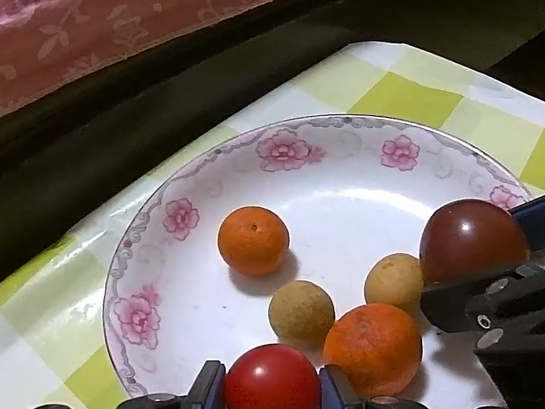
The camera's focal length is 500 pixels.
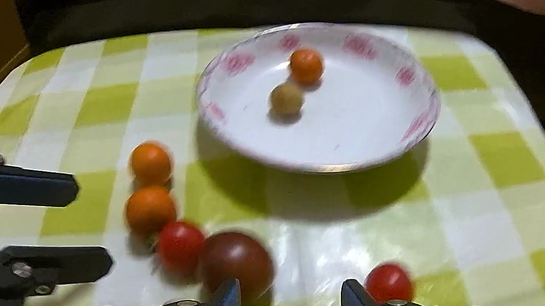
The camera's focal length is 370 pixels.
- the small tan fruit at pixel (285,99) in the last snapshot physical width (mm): 26
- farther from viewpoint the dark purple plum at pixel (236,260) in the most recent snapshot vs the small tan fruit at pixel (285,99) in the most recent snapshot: small tan fruit
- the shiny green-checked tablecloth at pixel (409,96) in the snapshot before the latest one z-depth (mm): 306
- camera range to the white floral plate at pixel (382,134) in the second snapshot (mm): 274
